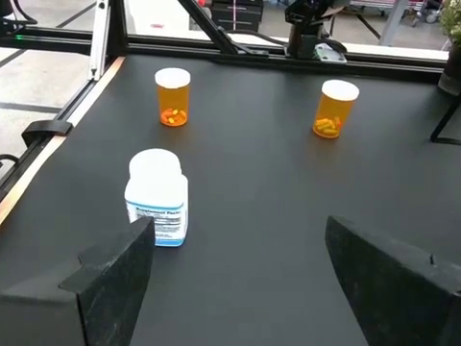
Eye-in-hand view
Query: From the camera's view, to which side is the white bottle @ (156, 188) displaced from the gripper, right or left?
A. left
B. right
Result: A. left
Query: Measuring x from the photo's centre, increasing to the left, is the white bottle @ (156, 188)'s horizontal error positive or negative?
A. positive
B. negative
Result: A. positive
Query: After a quarter turn clockwise of the image, which of the white bottle @ (156, 188) or the round white cap @ (173, 77) lies closer to the right edge?
A. the round white cap
B. the white bottle
Result: A. the round white cap
